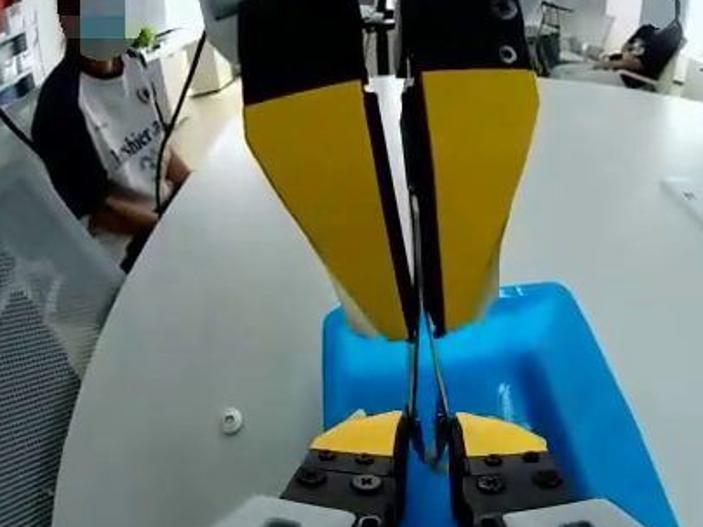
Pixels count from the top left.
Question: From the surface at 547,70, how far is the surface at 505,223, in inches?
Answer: 103.7 inches

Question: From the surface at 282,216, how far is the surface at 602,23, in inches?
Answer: 139.3 inches

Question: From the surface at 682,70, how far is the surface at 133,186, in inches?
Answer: 156.0 inches

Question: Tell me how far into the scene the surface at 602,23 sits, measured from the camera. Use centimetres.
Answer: 216.2 centimetres

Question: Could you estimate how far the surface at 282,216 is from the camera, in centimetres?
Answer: 33.1 centimetres

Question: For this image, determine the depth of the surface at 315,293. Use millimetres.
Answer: 256 millimetres

